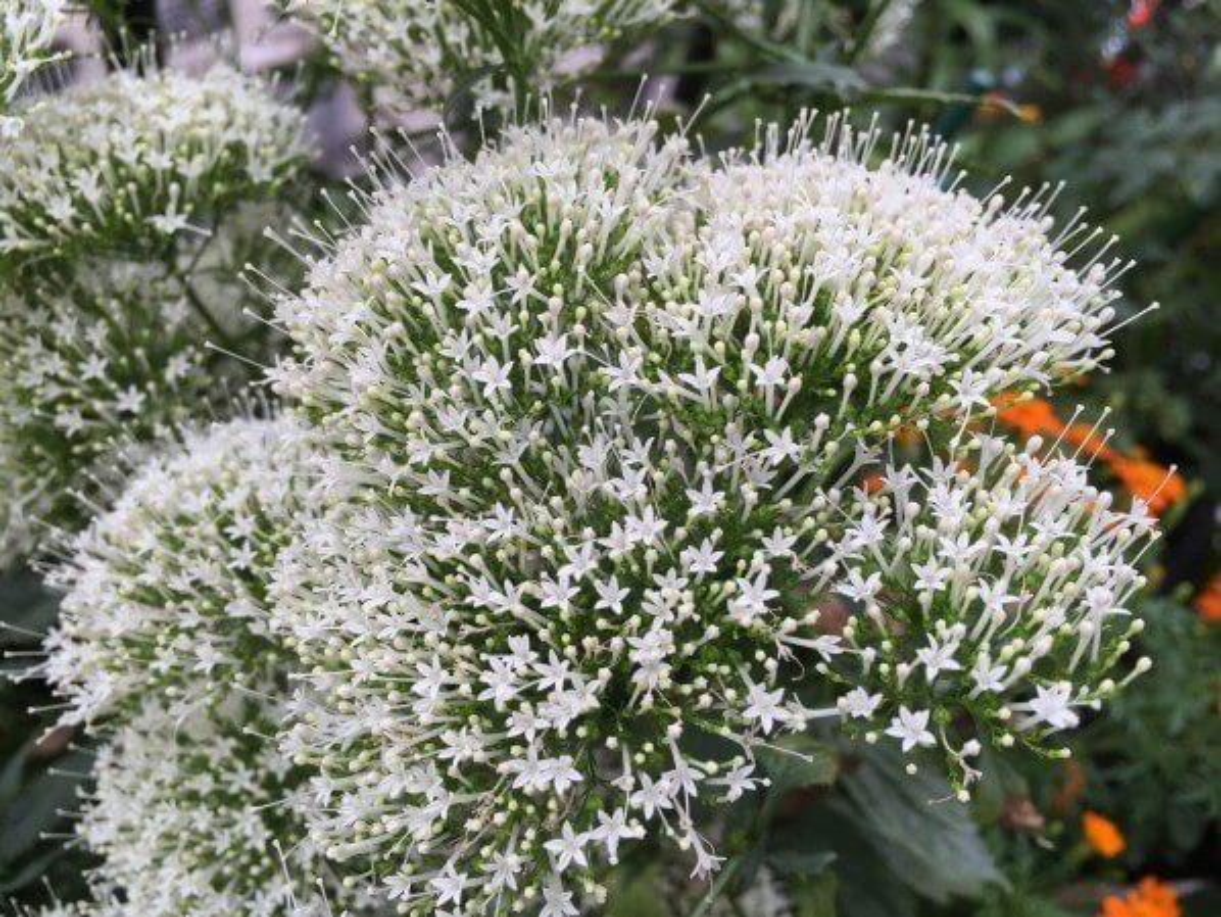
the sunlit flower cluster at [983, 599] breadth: 1.4 inches
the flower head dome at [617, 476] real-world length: 4.2 inches
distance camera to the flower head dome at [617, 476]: 8.7 inches
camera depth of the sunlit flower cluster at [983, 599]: 8.3 inches
